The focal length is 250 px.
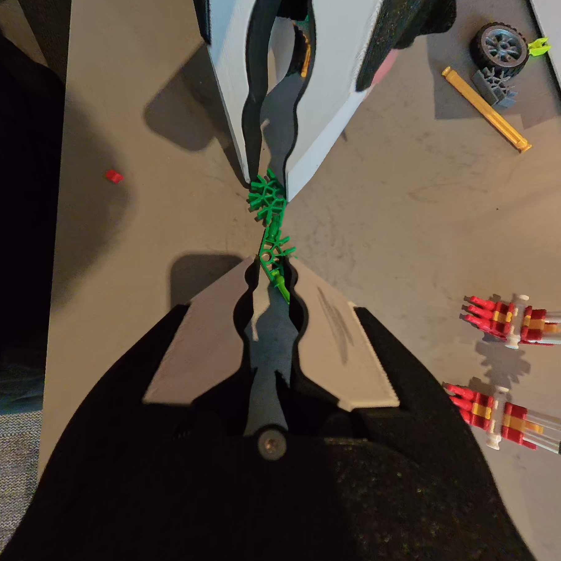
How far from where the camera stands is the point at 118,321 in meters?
0.142

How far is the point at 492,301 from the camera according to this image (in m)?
0.172

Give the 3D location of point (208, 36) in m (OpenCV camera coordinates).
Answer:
(-0.032, -0.105, 0.109)

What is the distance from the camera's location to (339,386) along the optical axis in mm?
67

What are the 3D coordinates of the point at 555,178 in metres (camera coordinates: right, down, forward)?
(0.206, -0.077, 0.196)

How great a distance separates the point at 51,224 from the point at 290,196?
0.600ft

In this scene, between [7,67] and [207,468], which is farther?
[7,67]

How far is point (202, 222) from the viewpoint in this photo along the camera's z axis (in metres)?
0.159

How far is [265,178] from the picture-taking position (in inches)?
6.63

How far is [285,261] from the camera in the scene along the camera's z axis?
0.464 ft

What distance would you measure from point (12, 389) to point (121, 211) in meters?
0.235

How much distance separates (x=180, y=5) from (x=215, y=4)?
0.441 feet

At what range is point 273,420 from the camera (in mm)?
142

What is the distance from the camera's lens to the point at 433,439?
0.057 meters

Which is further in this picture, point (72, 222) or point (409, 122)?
point (409, 122)

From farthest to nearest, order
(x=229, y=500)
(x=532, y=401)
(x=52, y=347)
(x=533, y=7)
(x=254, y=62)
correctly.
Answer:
(x=533, y=7) → (x=532, y=401) → (x=52, y=347) → (x=254, y=62) → (x=229, y=500)

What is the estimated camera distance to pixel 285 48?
0.451ft

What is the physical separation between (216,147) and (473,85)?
0.208 m

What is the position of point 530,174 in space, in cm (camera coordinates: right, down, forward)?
(18.6, -8.0, 19.5)

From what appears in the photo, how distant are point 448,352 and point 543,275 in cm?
9.2

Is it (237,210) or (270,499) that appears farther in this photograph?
(237,210)

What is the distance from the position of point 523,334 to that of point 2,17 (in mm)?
503

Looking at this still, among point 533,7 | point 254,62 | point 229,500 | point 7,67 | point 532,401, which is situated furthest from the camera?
point 533,7
